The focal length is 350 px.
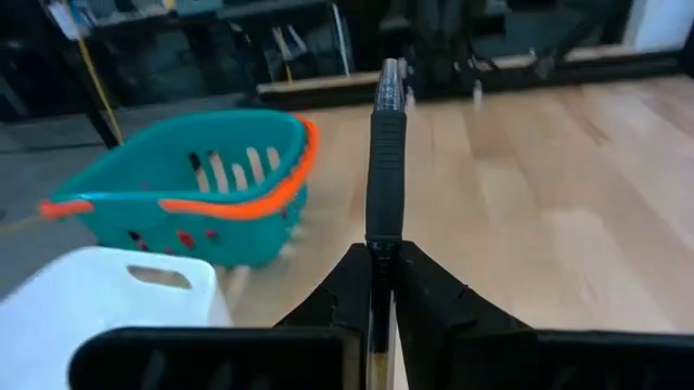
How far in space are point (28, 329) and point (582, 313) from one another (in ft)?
1.232

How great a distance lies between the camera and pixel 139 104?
339.0 cm

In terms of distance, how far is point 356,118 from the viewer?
0.575 m

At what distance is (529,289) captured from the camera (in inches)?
10.53

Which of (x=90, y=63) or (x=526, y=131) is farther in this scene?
(x=90, y=63)

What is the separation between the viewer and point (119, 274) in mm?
259

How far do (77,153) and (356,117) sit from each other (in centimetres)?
312.5

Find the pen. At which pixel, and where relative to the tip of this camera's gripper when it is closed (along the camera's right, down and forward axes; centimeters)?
[385, 142], offset (0.0, -3.5, -1.1)

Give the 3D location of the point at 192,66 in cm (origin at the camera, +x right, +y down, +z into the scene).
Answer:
(-144.4, -120.9, 319.3)

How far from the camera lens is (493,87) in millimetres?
571

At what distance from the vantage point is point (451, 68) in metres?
0.565

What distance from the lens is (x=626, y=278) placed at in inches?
10.33

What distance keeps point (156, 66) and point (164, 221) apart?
3576 millimetres

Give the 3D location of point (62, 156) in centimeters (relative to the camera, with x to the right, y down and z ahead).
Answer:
(-230.7, -33.6, 278.2)

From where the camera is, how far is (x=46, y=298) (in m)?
0.236

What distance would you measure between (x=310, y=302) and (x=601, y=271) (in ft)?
0.952

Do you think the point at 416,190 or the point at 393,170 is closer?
the point at 393,170

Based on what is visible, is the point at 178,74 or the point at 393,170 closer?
the point at 393,170
